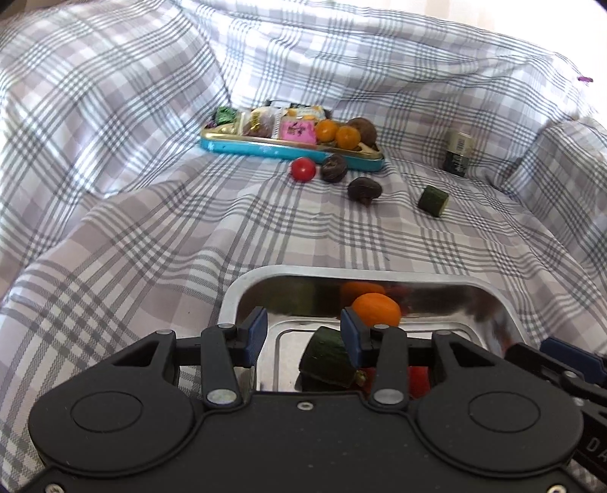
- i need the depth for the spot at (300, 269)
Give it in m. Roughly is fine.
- 0.22 meters
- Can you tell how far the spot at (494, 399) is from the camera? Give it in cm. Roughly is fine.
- 5 centimeters
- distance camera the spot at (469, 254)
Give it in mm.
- 296 millimeters
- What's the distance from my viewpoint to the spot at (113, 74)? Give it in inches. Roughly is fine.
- 11 inches
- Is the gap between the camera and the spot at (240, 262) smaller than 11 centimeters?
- Nope
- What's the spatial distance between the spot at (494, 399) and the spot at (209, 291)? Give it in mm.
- 187 millimeters
